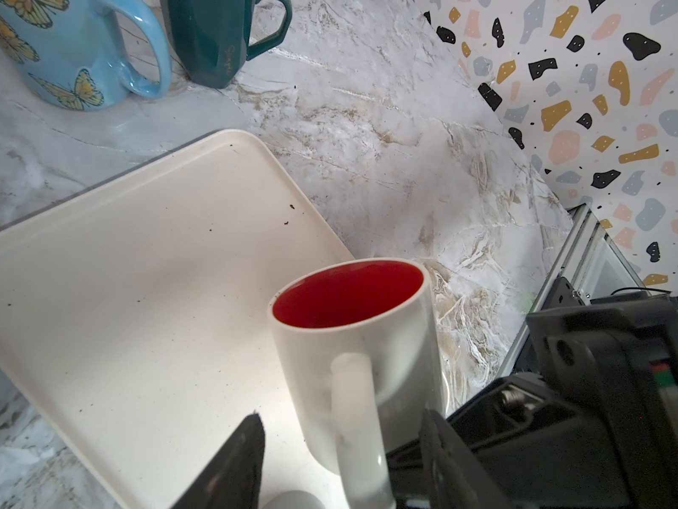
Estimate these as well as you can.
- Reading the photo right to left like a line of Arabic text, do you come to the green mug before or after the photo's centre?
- After.
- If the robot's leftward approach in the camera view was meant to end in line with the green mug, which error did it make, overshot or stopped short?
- Stopped short.
